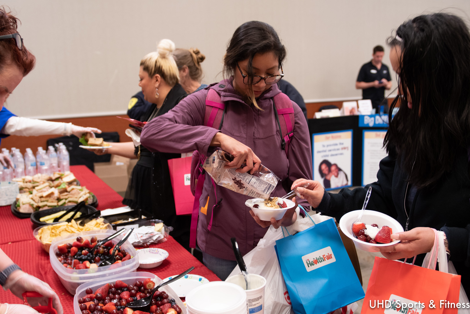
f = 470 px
> How far is the granola bag at pixel 239,179 from where the picture was taken (meters)?
1.50 m
> dist the black serving spoon at pixel 148,299 to the black plastic tray at pixel 53,210 (meters)?
1.01 m
> the depth at the white paper plate at pixel 186,284 (meters)?
1.47 m
> Could you estimate how far the spot at pixel 436,22 is from the camera (meters)?
1.22 m
> Depth-wise, which is further back, the black serving spoon at pixel 148,299 or the black plastic tray at pixel 53,210?
the black plastic tray
> How much more distant than the spot at pixel 464,237 is the clear plastic container at pixel 91,273 (meters)?
0.26 m
> What is the true 3D distance from the clear plastic container at pixel 91,273 to the white paper plate at pixel 186,284 (meters)?
0.29 m
> For this image, determine the depth of the spot at pixel 207,206. Use meters.
1.62 m
